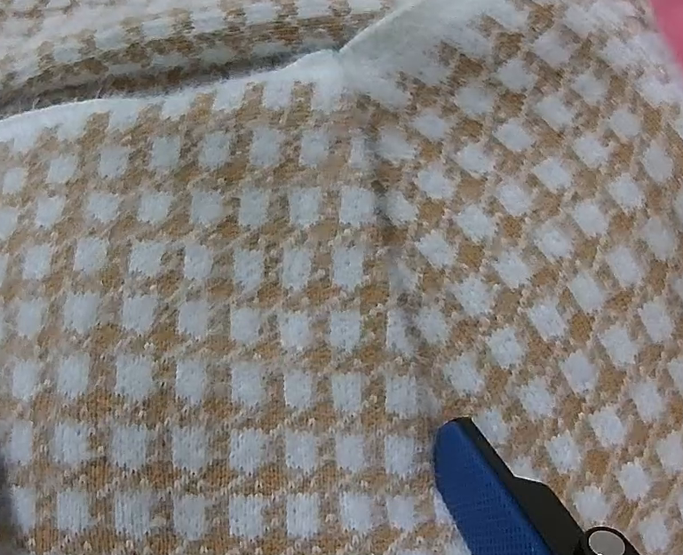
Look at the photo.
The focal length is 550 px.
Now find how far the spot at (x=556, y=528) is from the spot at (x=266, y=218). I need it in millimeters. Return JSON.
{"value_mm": 84}
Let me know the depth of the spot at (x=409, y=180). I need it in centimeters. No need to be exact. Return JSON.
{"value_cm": 13}
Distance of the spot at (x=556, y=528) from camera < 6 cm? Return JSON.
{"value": false}
